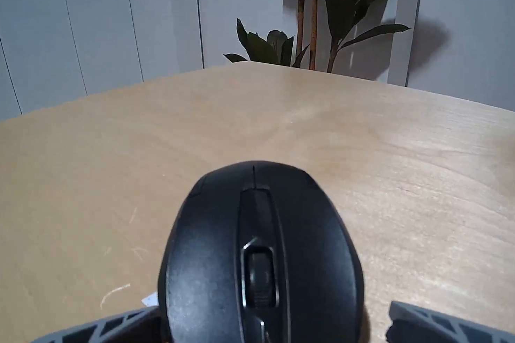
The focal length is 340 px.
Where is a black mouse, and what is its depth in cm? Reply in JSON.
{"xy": [260, 284], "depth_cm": 9.6}
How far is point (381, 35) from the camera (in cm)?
113.4
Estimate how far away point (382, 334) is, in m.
0.113
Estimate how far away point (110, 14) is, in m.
1.859
